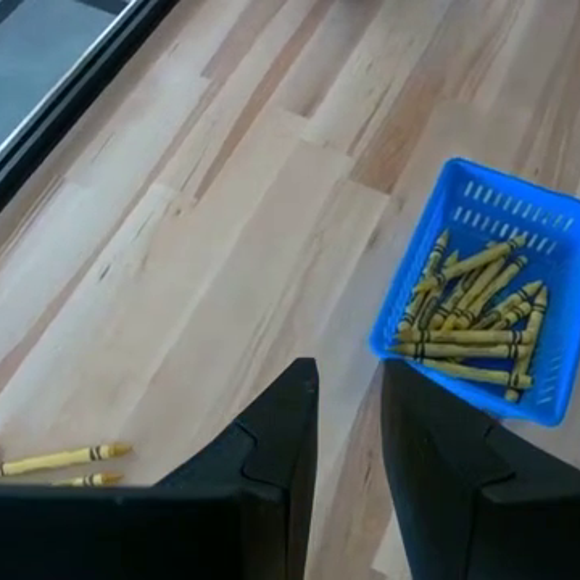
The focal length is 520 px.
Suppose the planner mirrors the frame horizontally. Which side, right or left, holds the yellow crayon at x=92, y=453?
right
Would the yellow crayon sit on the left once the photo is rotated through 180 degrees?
no
